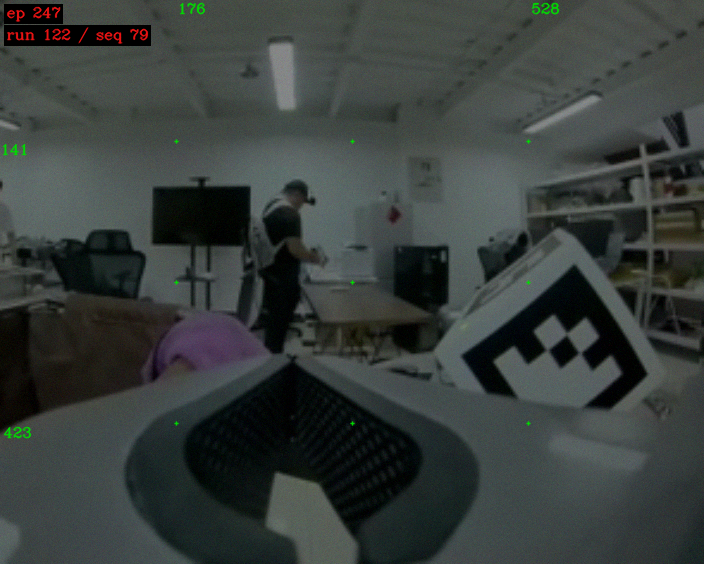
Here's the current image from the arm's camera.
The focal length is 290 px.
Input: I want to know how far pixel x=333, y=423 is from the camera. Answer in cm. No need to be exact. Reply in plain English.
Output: 9 cm.
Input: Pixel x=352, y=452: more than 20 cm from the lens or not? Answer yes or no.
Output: no
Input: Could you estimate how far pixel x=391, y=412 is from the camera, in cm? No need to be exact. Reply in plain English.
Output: Looks like 8 cm.
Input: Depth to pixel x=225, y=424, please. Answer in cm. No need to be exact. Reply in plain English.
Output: That's 8 cm.
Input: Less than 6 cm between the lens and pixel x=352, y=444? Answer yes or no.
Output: no
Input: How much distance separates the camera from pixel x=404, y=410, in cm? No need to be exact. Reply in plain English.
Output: Its depth is about 8 cm.
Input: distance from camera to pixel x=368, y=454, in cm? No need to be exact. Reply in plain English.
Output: Depth: 8 cm.
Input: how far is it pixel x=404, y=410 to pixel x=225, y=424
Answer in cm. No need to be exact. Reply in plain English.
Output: Roughly 5 cm.
